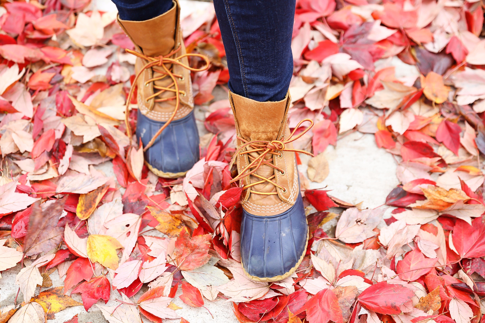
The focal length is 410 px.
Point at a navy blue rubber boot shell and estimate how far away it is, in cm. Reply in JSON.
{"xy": [273, 242], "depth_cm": 61.4}
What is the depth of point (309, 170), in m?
0.757
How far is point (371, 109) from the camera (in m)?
0.839
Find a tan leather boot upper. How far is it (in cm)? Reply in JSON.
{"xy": [283, 160], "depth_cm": 61.6}
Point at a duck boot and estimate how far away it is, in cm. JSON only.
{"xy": [268, 189], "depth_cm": 62.1}
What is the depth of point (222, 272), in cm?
61.3
